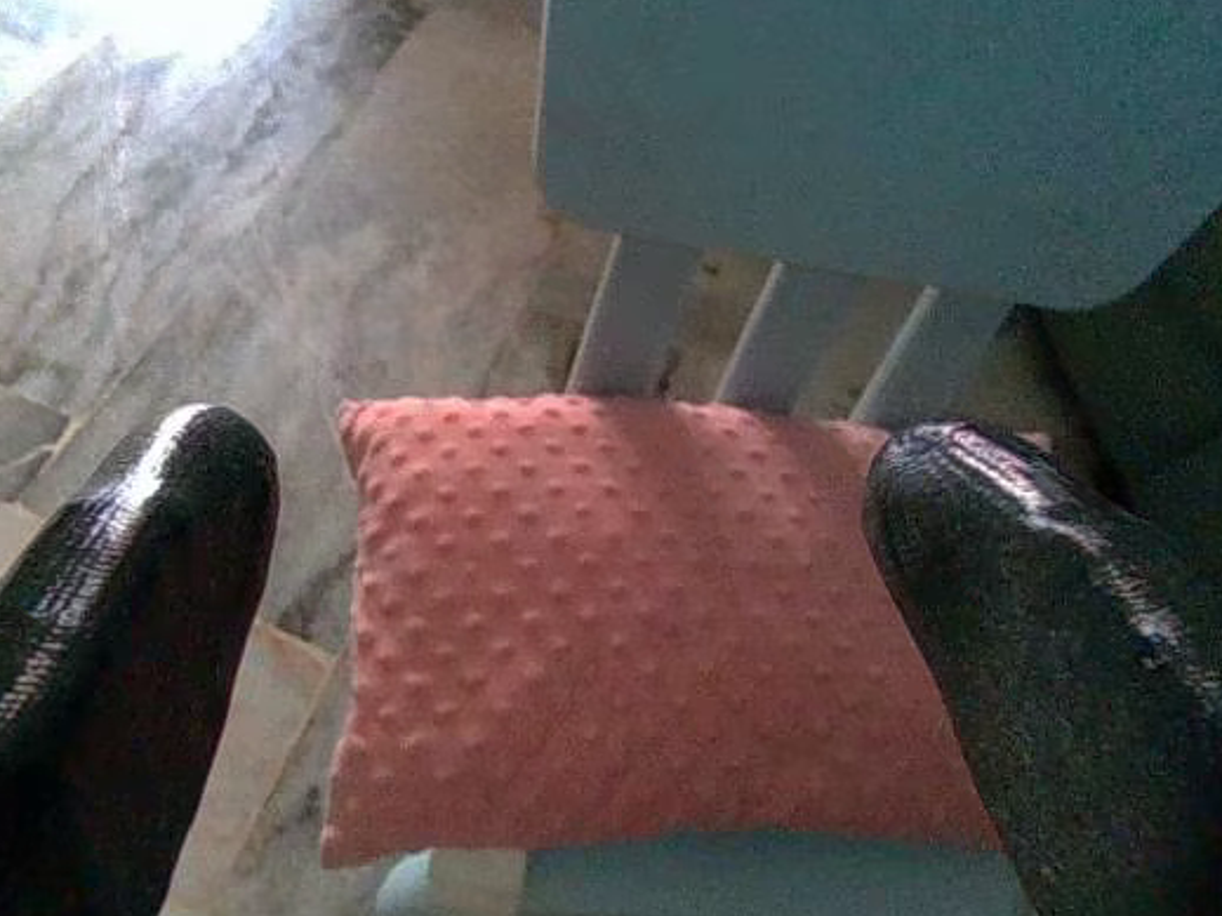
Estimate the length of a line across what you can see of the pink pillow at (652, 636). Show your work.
True size: about 22.0 cm
Edge pixels: (646, 402), (658, 833)
Size in the image = sqrt((658 - 646)^2 + (833 - 402)^2) = 431 px
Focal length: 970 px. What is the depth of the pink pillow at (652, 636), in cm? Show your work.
Distance from the camera = focal length * true size / size in the image = 970 * 22.0 / 431 = 49.5 cm
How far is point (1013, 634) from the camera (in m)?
0.080
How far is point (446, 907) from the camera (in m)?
0.451
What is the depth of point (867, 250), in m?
0.483
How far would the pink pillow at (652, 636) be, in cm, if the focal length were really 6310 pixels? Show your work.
Distance from the camera = focal length * true size / size in the image = 6310 * 22.0 / 431 = 322.1 cm
